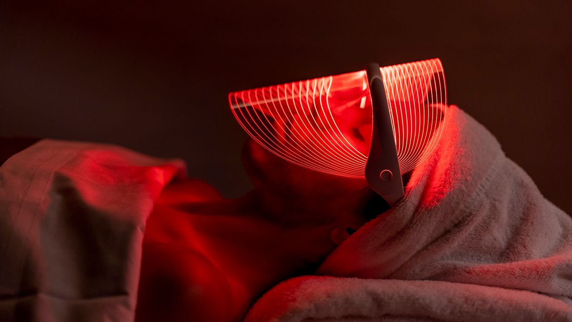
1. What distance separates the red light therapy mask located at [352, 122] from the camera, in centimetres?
71.9 centimetres.
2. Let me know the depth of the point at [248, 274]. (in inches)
30.1 inches.
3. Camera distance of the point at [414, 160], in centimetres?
70.8 centimetres.
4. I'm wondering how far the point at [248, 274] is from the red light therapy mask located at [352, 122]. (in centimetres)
20.0 centimetres.
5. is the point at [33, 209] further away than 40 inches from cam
No.
